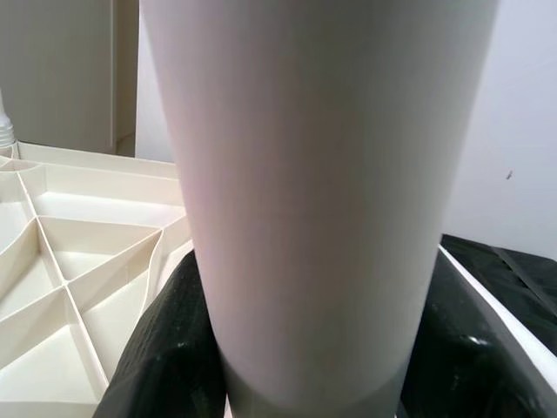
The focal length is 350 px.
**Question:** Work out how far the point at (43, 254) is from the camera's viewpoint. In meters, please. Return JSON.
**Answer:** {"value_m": 0.265}

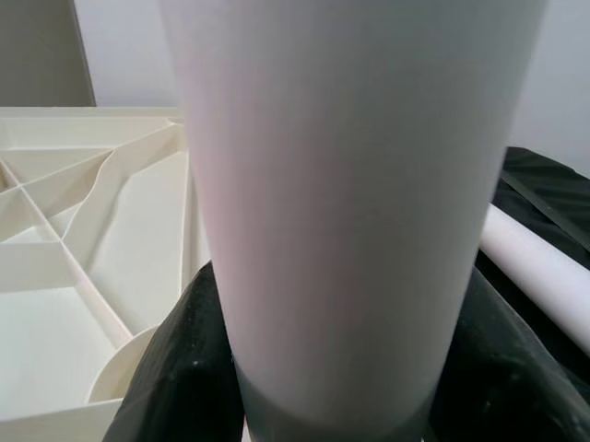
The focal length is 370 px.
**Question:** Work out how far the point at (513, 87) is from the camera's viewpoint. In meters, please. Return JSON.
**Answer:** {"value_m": 0.048}

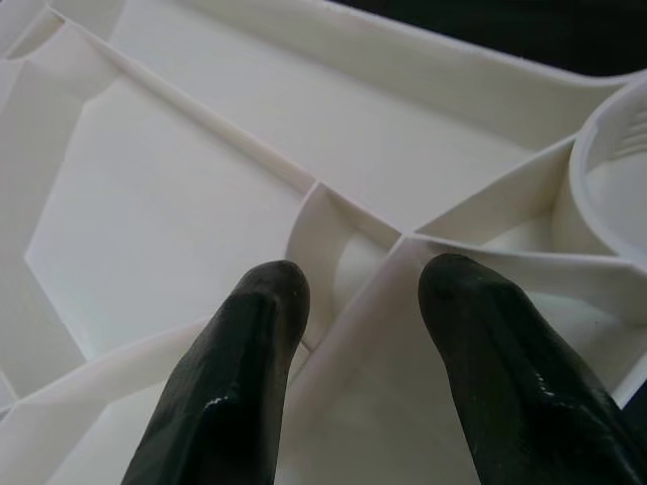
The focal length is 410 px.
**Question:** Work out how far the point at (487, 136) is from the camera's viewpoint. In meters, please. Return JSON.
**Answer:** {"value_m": 0.120}

